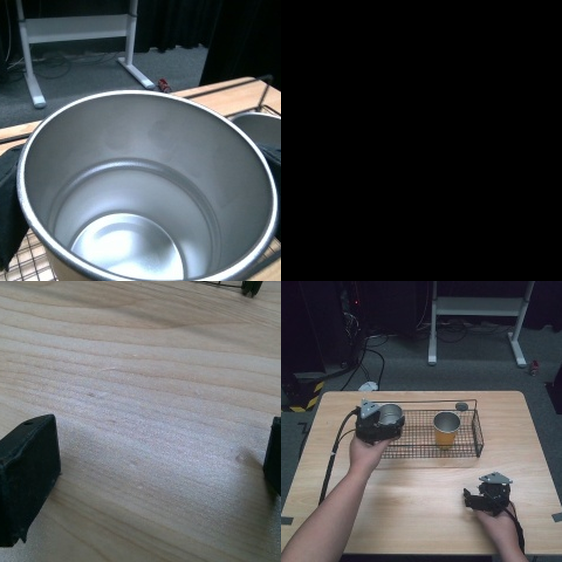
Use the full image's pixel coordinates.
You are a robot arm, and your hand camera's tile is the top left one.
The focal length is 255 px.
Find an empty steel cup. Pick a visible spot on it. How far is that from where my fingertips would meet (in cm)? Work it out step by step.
Where the fingertips would meet: at (140, 157), depth ≈ 11.4 cm
Empty steel cup: at (134, 146), depth ≈ 10.8 cm
Forward = object depth − fingertip depth = 10.8 − 11.4 = -0.6 cm
Right of the fingertips ≈ -0.3 cm
Down from the fingertips ≈ -0.5 cm
Straight-line distance = √(forward² + right² + down²) = √((-0.6)² + (-0.3)² + (-0.5)²) = 0.8 cm
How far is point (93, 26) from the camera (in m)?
1.689
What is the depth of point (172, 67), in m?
2.034
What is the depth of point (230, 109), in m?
0.465
